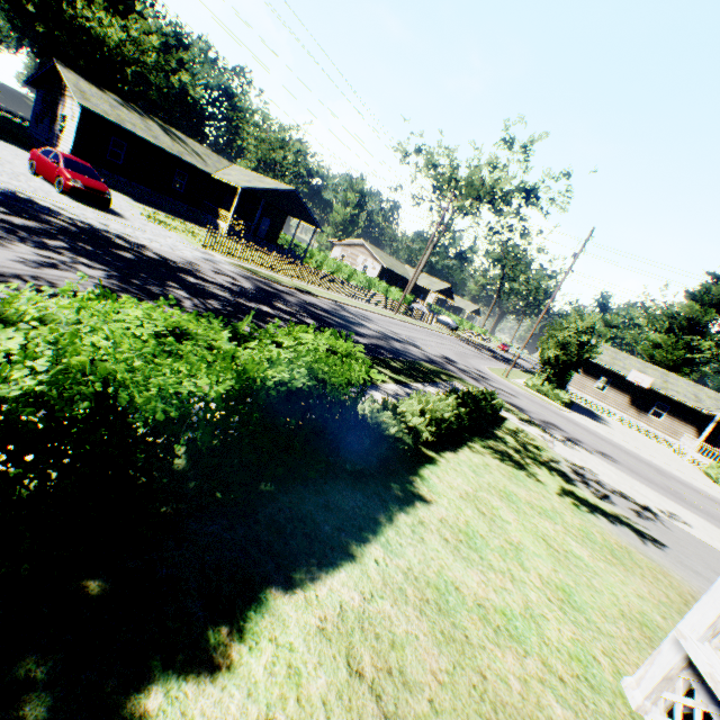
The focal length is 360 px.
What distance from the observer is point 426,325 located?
137 feet

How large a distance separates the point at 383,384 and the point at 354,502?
5.86 metres

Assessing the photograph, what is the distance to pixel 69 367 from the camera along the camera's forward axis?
81.1 inches

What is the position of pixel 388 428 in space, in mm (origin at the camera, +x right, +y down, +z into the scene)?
(497, 1180, 6242)

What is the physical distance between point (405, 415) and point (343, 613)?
3723 mm

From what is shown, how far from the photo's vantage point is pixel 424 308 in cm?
5500

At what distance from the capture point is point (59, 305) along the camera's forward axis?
2555mm

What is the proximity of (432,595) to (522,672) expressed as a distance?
1033mm

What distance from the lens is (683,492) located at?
1667 cm

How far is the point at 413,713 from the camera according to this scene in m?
2.77

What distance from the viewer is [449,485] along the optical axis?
21.8ft

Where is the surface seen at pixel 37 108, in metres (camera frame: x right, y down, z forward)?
(-26.50, -20.67, 29.59)

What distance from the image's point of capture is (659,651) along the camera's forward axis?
3.81 m

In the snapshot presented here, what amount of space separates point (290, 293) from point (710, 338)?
159 ft

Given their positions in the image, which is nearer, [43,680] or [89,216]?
[43,680]

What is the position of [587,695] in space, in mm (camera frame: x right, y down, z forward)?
(2316, 3414, 3660)

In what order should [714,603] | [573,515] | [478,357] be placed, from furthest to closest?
[478,357] > [573,515] > [714,603]

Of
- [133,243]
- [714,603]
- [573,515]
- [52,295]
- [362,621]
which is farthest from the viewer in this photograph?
[133,243]

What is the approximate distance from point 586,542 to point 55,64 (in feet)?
137

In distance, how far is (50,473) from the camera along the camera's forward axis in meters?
2.12

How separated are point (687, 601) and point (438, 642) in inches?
251

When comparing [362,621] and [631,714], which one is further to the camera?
[631,714]

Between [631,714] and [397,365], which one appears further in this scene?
[397,365]
